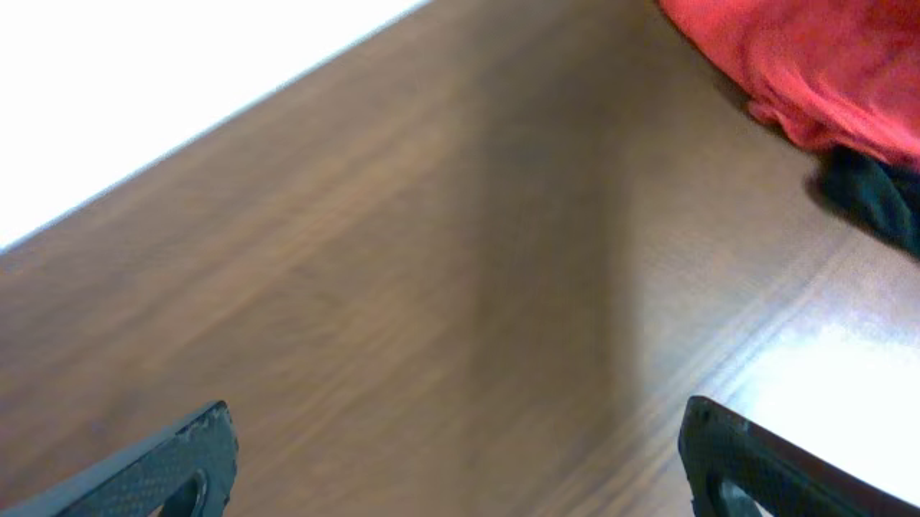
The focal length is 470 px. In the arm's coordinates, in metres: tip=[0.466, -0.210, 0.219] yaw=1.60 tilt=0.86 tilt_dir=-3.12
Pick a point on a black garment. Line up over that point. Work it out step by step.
Black garment: pixel (870, 187)
Going straight down, the gripper lands at: (454, 448)
Gap right in the image ~ 0.320 m
Gap up in the image ~ 0.189 m
Image right, in the arm's axes = (cos(yaw), sin(yaw)) = (cos(1.60), sin(1.60)) = (-0.029, 1.000)
Image up, in the arm's axes = (-sin(yaw), cos(yaw)) = (-1.000, -0.029)
Move = gap right * image right + gap up * image up = 0.320 * (-0.029, 1.000) + 0.189 * (-1.000, -0.029) = (-0.198, 0.315) m
Goal = tip + move = (0.466, -0.210) + (-0.198, 0.315) = (0.268, 0.105) m
Length of the move = sqrt((-0.198)**2 + 0.315**2) = 0.372 m
Already lined up (within 0.02 m)? 0.372 >= 0.02, so no
